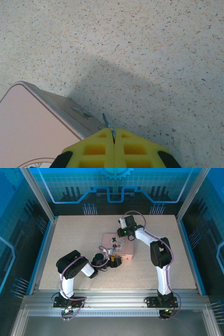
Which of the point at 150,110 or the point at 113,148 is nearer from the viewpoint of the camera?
the point at 113,148

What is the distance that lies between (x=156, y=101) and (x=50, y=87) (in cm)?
16.7

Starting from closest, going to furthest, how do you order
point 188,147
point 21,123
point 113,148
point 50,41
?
point 113,148
point 21,123
point 188,147
point 50,41

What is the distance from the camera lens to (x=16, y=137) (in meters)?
0.12

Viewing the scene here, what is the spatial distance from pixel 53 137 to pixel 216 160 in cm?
16.1

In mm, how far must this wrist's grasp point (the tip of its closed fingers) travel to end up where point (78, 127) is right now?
37

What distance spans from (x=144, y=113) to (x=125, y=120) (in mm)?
26

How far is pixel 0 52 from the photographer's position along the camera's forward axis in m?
0.29

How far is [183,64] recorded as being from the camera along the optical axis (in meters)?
0.17

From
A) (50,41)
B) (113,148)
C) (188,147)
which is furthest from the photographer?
(50,41)

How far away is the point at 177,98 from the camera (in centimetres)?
16.5

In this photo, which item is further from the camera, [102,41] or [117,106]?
[102,41]

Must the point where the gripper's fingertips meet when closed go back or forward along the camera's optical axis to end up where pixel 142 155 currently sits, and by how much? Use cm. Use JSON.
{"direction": "back", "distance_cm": 3.3}

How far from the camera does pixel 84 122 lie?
0.14m

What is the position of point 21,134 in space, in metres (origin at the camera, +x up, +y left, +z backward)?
(-0.044, 0.081, -0.121)

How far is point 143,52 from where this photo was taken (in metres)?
0.19

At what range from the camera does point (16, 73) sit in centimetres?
26.1

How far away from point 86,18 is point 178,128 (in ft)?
0.74

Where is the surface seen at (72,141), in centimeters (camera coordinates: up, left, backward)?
(-4.4, 3.2, -10.7)

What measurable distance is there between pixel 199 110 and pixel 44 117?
0.535ft

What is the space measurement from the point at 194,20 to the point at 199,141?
15.5 cm

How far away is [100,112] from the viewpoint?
190 mm

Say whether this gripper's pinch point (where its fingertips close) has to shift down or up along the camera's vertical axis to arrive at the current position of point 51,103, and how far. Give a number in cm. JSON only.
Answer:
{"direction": "up", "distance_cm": 1.8}

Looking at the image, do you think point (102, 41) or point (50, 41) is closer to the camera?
point (102, 41)

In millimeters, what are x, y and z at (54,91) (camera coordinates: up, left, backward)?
(-11, 94, -222)

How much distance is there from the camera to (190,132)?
15.2cm

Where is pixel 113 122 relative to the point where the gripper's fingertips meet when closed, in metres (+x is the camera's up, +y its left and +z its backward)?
(-0.014, 0.000, -0.088)
